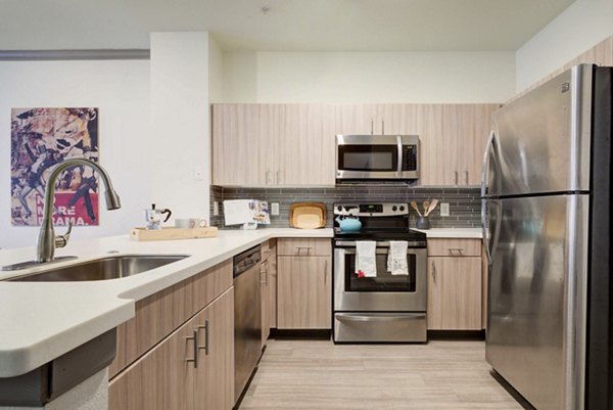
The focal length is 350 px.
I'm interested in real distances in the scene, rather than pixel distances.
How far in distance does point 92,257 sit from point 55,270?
8.6 inches

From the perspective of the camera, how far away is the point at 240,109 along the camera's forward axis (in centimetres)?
305

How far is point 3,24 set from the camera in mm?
2869

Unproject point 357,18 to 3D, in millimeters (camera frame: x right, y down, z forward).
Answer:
(399, -1468, 2729)

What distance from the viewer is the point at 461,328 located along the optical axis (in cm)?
279

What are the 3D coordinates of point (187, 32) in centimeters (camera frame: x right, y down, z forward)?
(-102, -147, 295)

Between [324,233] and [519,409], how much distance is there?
65.3 inches

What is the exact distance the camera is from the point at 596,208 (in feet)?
4.91

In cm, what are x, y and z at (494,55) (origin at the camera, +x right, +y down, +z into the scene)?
(180, -142, 330)

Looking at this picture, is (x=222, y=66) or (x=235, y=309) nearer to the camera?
(x=235, y=309)

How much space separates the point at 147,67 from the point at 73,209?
155cm

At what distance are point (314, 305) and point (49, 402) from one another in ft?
8.08

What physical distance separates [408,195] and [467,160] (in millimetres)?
610

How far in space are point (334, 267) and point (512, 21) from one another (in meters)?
2.42

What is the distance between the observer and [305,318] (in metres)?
2.82

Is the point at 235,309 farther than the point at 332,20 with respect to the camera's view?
No

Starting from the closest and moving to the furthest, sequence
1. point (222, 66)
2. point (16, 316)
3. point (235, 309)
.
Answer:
point (16, 316) < point (235, 309) < point (222, 66)

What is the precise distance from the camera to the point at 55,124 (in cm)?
335

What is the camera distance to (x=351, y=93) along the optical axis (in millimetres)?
3338

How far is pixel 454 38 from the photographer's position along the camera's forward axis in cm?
304

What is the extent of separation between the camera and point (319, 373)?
7.45 ft

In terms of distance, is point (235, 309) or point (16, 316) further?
point (235, 309)

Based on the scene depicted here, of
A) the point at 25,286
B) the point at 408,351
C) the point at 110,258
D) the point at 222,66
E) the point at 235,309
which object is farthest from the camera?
the point at 222,66
